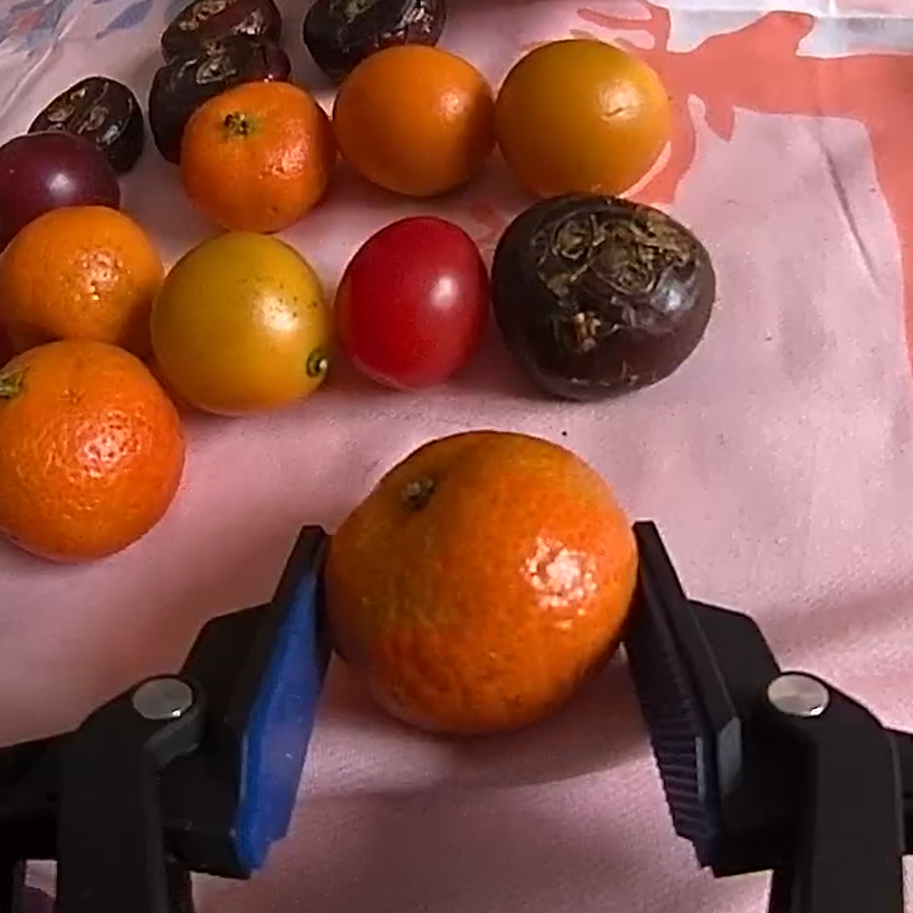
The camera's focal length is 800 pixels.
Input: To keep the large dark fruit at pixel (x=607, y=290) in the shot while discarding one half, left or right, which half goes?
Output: left
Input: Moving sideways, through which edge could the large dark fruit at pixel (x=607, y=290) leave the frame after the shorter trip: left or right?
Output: right
